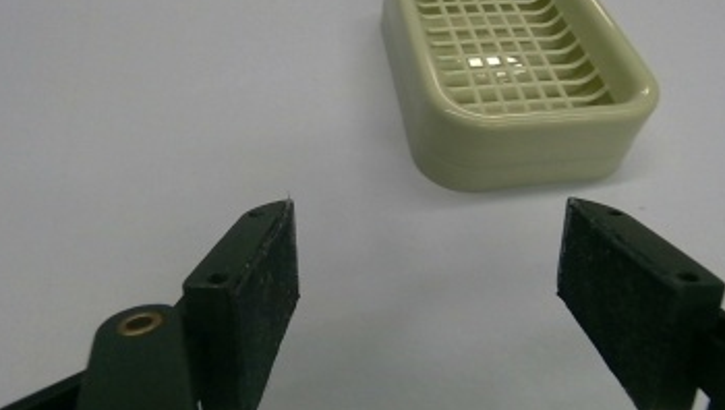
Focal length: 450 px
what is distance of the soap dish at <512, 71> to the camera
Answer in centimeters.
Close to 18.0 cm.
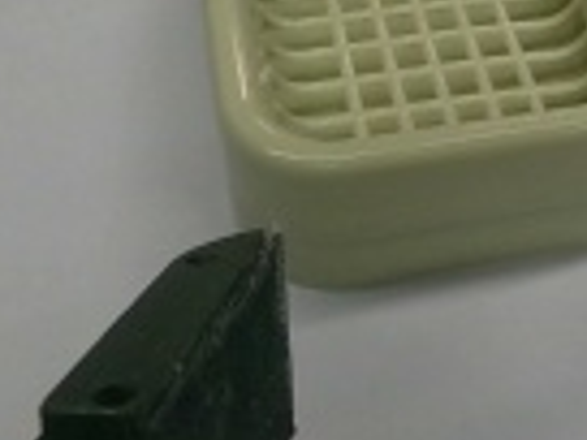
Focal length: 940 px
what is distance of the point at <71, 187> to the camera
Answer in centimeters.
Close to 20.1 cm.
